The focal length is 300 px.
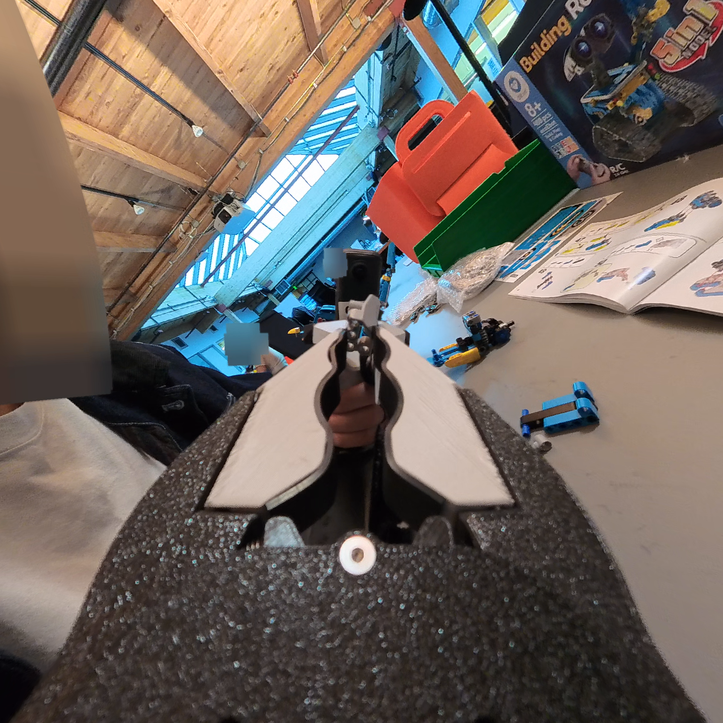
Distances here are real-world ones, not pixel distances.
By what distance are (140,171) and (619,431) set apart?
16.166 ft

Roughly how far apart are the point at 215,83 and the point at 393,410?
488.7 centimetres

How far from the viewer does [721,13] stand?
0.786 ft

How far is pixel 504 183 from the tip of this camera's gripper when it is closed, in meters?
0.54

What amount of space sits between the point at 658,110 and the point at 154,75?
4.18 m

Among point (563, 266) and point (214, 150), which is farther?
point (214, 150)

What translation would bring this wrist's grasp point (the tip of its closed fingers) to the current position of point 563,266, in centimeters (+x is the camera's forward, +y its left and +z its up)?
(19.9, -23.5, 9.6)

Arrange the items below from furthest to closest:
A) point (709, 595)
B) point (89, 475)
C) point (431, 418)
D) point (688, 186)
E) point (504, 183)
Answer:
point (504, 183) → point (688, 186) → point (89, 475) → point (709, 595) → point (431, 418)

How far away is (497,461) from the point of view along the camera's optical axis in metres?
0.07

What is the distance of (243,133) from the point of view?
432.6cm

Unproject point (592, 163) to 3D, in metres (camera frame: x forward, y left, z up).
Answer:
(0.446, -0.340, 0.291)

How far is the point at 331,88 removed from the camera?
168.68 inches

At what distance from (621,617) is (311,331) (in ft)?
0.71

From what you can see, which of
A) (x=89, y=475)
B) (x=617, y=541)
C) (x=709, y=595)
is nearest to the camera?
(x=709, y=595)

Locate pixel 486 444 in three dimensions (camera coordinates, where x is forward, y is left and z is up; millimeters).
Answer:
(76, -32, -21)

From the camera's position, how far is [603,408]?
0.623 feet

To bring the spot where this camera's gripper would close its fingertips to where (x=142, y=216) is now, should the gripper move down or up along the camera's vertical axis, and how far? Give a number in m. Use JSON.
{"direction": "up", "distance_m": 1.956}

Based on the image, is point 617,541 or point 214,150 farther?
point 214,150

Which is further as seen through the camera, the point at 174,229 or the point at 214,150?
the point at 174,229

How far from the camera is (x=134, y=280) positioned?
189.06 inches

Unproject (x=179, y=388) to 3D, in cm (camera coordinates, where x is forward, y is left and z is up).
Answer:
(34.8, 20.9, -3.1)

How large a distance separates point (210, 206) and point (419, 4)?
363.8cm

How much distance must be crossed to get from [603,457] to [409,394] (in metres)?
0.15

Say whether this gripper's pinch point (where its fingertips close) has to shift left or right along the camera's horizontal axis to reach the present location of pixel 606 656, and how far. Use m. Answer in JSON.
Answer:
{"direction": "right", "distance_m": 0.034}

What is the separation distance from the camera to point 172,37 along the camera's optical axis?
2.73 metres

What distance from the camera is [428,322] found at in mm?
574

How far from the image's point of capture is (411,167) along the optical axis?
2.317ft
